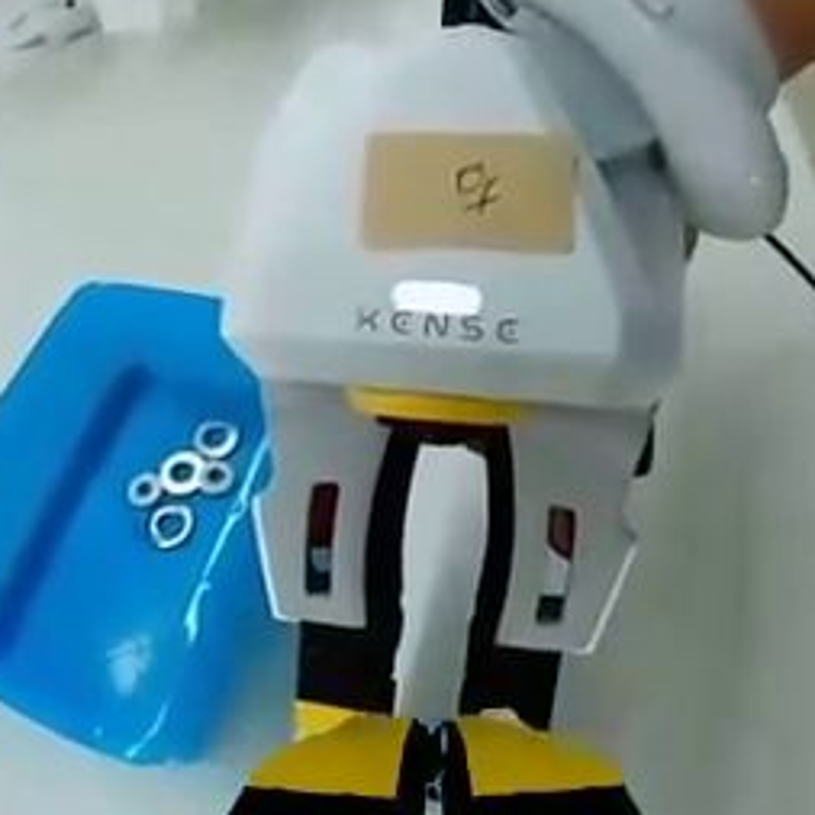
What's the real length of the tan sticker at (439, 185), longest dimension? about 1.0 in
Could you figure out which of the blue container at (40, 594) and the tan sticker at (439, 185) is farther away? the blue container
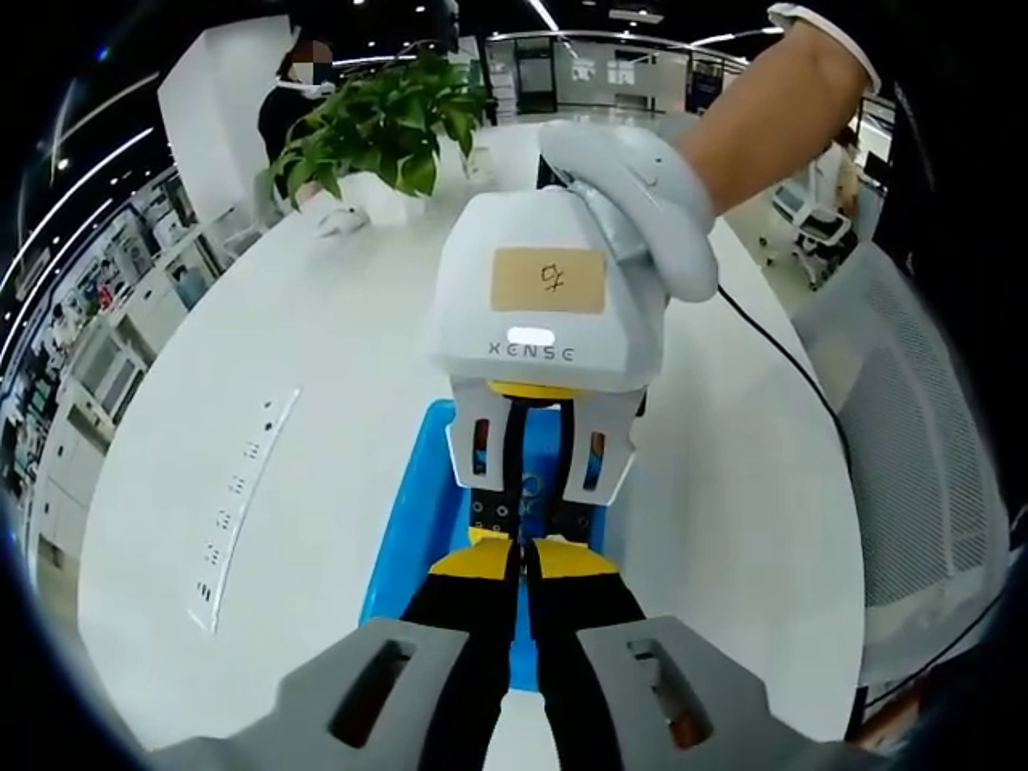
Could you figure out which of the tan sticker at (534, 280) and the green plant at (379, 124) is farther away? the green plant
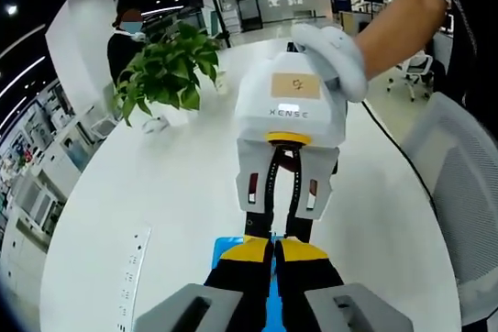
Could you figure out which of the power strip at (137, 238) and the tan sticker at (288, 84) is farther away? the power strip
